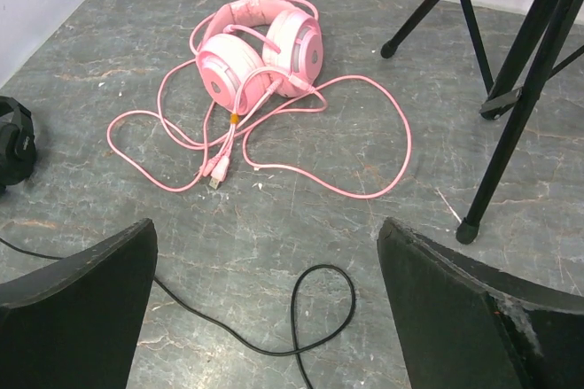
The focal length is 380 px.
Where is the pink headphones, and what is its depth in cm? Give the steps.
Pixel: (229, 63)
Endpoints: (200, 71), (320, 31)
Span in pixels = sqrt((320 - 200)**2 + (71 - 31)**2) = 126 px
Real span ~ 15.4 cm
Distance = focal length * real span / span in pixels = 380 * 15.4 / 126 = 46.4 cm
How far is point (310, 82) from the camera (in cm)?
48.0
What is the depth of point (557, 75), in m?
0.457
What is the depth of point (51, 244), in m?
0.487
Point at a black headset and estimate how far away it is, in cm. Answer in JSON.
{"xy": [8, 145], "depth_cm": 50.3}
